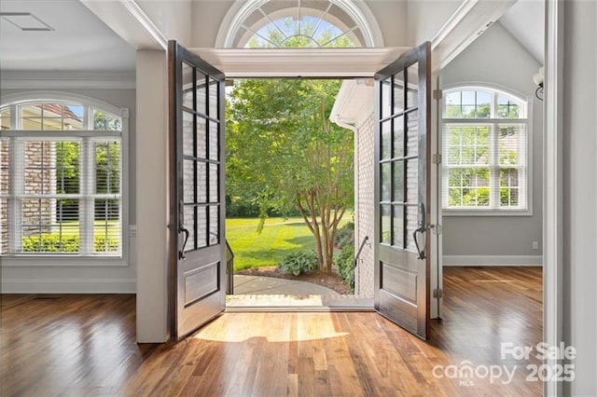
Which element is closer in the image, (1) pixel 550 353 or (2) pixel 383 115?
(1) pixel 550 353

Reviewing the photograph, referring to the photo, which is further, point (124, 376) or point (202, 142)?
point (202, 142)

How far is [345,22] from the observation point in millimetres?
4445

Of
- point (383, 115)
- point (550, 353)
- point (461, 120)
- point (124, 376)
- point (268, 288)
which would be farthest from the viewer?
point (268, 288)

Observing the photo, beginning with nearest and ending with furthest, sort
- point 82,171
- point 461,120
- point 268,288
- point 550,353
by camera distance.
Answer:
point 550,353 → point 82,171 → point 461,120 → point 268,288

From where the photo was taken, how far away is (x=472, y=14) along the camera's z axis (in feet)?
9.57

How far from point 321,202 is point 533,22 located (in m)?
5.13

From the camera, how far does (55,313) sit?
443 cm

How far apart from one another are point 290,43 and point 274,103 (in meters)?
4.84

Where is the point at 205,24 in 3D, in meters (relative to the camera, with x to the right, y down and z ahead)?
(-0.93, -1.75, 4.25)

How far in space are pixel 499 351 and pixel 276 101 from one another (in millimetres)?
7106

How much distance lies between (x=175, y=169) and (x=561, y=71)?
2642 millimetres

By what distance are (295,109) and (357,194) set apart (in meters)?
2.66

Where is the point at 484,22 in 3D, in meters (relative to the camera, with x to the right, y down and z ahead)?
(1.34, -1.27, 3.05)

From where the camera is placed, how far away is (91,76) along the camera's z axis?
5.41 meters

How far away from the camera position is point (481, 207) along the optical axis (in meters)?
7.33

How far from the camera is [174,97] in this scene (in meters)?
3.38

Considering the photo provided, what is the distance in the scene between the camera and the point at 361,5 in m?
4.28

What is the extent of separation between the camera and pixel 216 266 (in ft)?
13.6

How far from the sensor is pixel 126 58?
15.9 ft

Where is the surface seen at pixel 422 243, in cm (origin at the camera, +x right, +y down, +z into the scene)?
(102, 37, 347)

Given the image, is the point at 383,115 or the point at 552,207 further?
the point at 383,115

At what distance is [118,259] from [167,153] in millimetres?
2546
